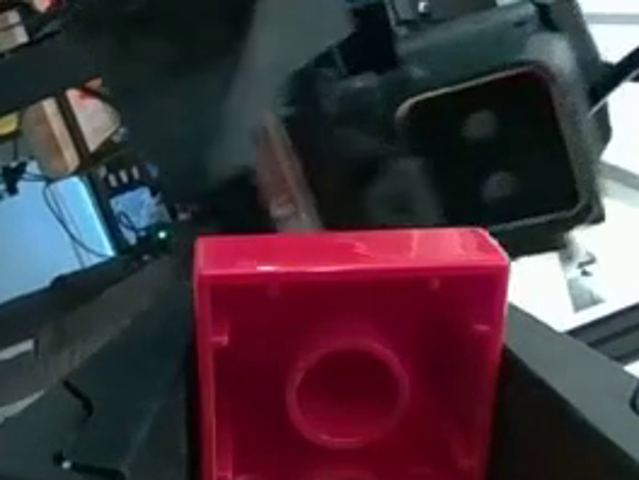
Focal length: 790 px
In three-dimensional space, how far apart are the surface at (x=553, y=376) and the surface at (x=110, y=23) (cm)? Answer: About 13.1 cm.
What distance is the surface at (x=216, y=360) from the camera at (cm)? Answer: About 8.1 cm.
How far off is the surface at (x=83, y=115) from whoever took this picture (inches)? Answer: About 78.2 in.
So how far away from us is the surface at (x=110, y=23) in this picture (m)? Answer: About 0.170 m.
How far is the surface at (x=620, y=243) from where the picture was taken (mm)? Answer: About 3931 mm.
